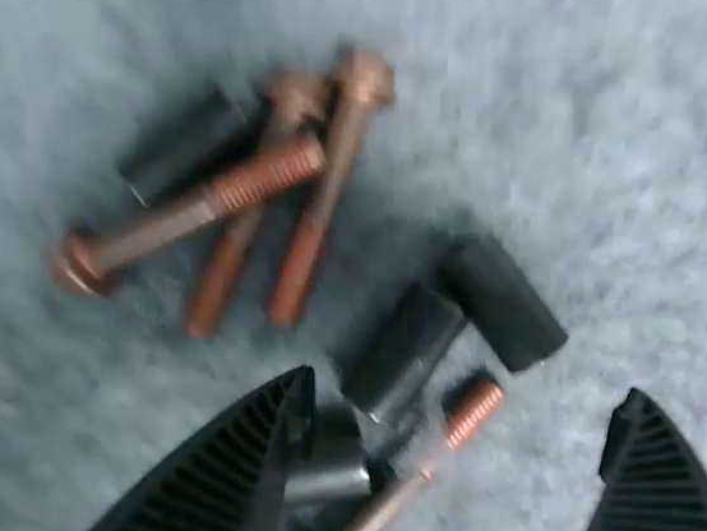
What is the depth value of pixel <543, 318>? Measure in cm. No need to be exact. 14 cm
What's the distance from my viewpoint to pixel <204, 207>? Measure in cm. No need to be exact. 14 cm
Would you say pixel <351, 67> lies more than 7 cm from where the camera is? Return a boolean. True
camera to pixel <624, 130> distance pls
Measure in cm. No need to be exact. 15 cm
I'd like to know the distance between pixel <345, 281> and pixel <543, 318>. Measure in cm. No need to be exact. 5 cm
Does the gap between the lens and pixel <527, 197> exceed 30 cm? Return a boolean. False
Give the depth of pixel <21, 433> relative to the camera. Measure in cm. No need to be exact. 15 cm
